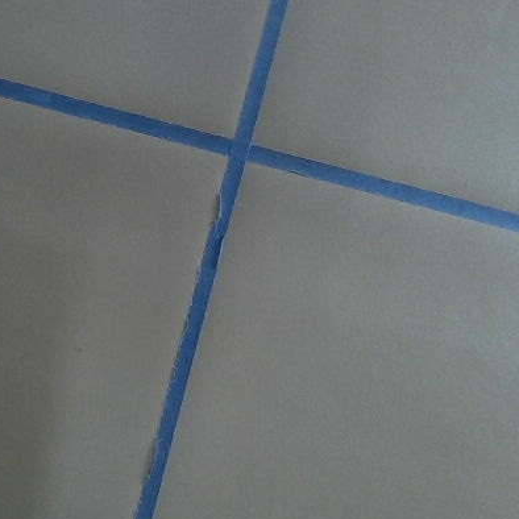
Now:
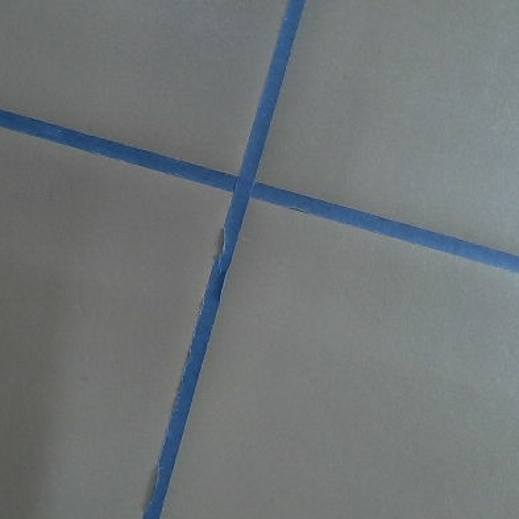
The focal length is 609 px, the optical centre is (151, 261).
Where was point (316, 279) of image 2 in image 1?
[316, 244]
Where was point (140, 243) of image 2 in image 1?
[133, 210]
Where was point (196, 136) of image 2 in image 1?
[190, 98]
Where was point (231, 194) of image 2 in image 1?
[226, 157]
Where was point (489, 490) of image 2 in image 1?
[497, 458]
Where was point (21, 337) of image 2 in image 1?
[14, 309]
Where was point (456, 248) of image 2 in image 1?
[461, 209]
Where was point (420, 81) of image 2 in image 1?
[422, 36]
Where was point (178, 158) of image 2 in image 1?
[171, 122]
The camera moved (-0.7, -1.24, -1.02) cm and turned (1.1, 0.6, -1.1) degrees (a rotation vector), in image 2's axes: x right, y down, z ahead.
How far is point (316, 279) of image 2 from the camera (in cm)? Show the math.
Match in image 1: (316, 244)
Lens distortion: small
With the camera's turn undone = (316, 244) rotated by (-1.1, -0.6, 1.1) degrees = (309, 259)
Parallax in y = 259 - 279 = -20 px
Pixels from centre = 259 - 261 = -2 px
Depth = (focal length × move down - pixels from centre × move ahead) / parallax = (609 × (-1.24) - (-2) × (-1.02)) / (-20) = (-755.16 - 2.04) / (-20) = -757.2 / (-20) = 37.9 cm
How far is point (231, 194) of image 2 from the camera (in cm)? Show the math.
Match in image 1: (226, 157)
Lens distortion: small
With the camera's turn undone = (226, 157) rotated by (-1.1, -0.6, 1.1) degrees = (221, 171)
Parallax in y = 171 - 194 = -23 px
Pixels from centre = 171 - 261 = -90 px
Depth = (focal length × move down - pixels from centre × move ahead) / parallax = (609 × (-1.24) - (-90) × (-1.02)) / (-23) = (-755.16 - 91.8) / (-23) = -846.96 / (-23) = 36.8 cm
